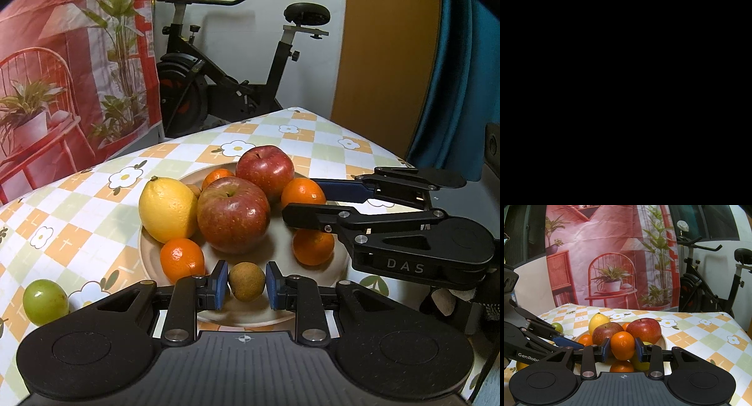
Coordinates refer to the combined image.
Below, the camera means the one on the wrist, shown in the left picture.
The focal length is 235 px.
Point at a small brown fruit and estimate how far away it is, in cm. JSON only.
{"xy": [247, 282], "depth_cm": 14.1}
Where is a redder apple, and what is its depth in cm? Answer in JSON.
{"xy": [264, 172], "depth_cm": 21.3}
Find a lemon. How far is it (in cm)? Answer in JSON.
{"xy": [167, 209], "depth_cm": 18.3}
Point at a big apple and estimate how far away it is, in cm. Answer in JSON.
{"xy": [233, 214], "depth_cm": 17.3}
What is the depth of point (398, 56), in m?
0.479
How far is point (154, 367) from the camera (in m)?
0.045
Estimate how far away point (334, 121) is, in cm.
72.4
